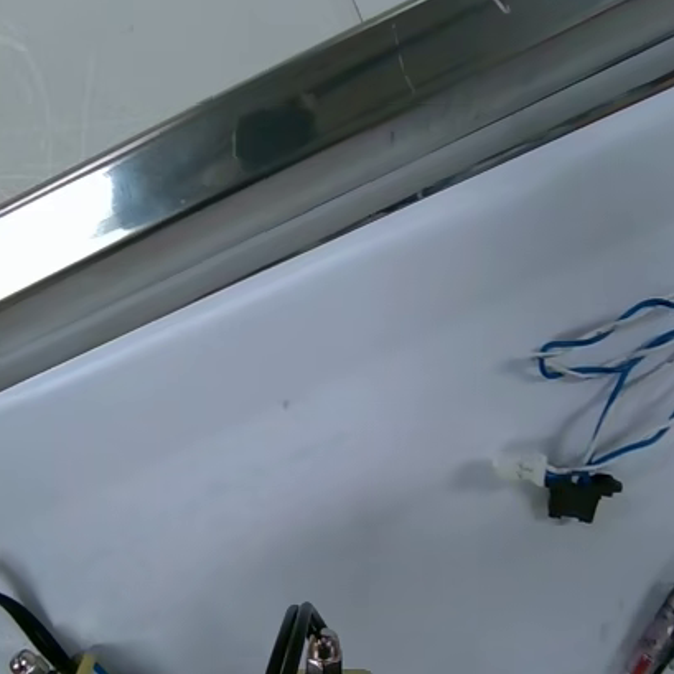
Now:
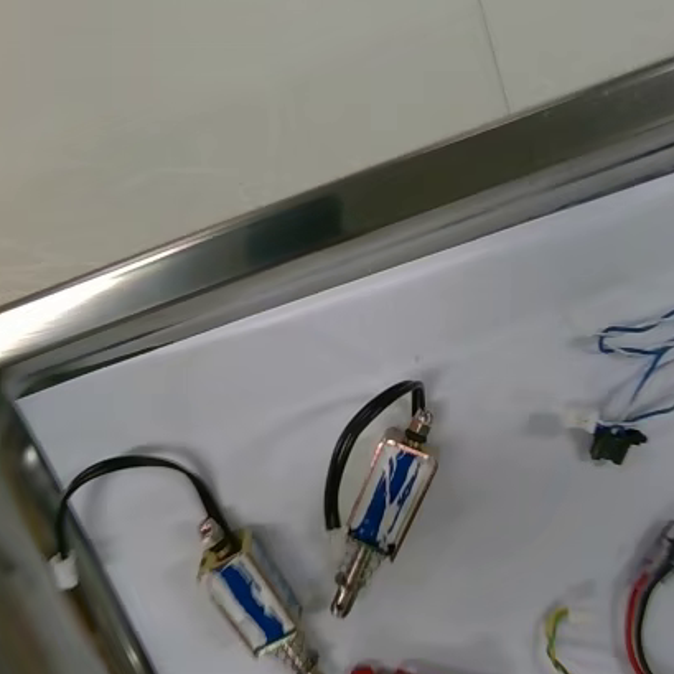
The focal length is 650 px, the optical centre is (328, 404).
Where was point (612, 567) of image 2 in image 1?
[595, 656]
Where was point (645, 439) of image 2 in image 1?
[619, 486]
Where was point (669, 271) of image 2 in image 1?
[627, 249]
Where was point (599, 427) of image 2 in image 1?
[550, 477]
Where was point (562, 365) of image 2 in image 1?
[492, 394]
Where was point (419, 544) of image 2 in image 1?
hidden
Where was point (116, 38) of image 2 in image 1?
out of view
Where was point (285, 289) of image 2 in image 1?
[81, 331]
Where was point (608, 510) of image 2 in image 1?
[581, 581]
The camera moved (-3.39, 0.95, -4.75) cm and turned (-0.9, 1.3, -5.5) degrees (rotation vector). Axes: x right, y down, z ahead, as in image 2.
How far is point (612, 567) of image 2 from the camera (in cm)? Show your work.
Same point in image 1: (595, 656)
Lens distortion: small
With the camera's turn undone = (595, 656) rotated by (0.9, -1.3, 5.5) degrees = (552, 666)
Parallax in y = 666 − 567 = 99 px
Pixels from centre = 666 − 404 = 262 px
Depth = (focal length × move down − pixels from centre × move ahead) / parallax = (650 × 0.95 − 262 × (-4.75)) / 99 = (617.5 − (-1244.5)) / 99 = 1862 / 99 = 18.8 cm
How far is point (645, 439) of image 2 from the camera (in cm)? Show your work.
Same point in image 1: (619, 486)
Lens distortion: small
With the camera's turn undone = (619, 486) rotated by (0.9, -1.3, 5.5) degrees = (592, 501)
Parallax in y = 501 − 439 = 62 px
Pixels from centre = 501 − 404 = 97 px
Depth = (focal length × move down − pixels from centre × move ahead) / parallax = (650 × 0.95 − 97 × (-4.75)) / 62 = (617.5 − (-460.75)) / 62 = 1078.25 / 62 = 17.4 cm
